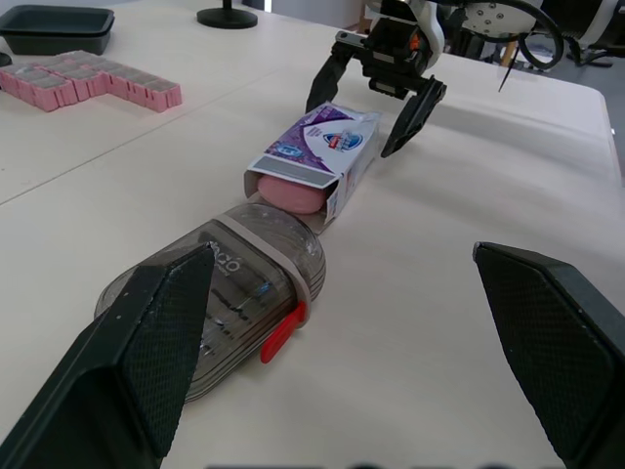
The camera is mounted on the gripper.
* **sensor-to-point (556, 207) distance:** 32.6 centimeters.
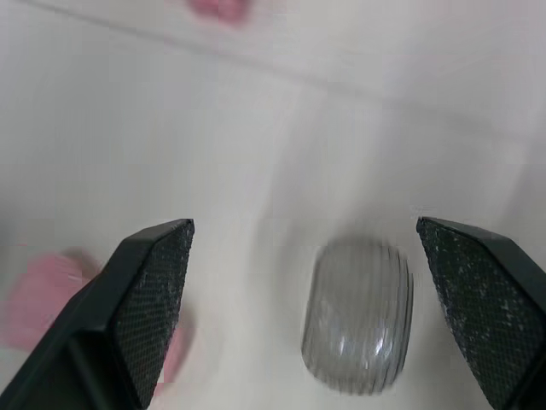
* **sensor-to-point (245, 262) distance:** 16.4 centimeters.
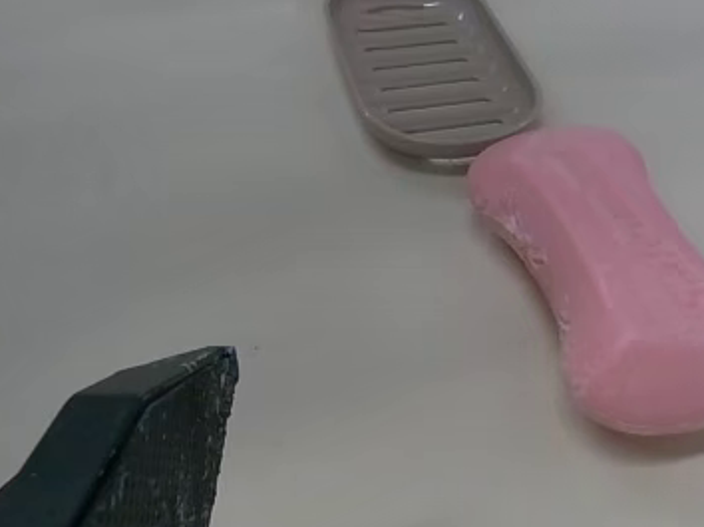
* **sensor-to-point (639, 352) distance:** 15.9 centimeters.
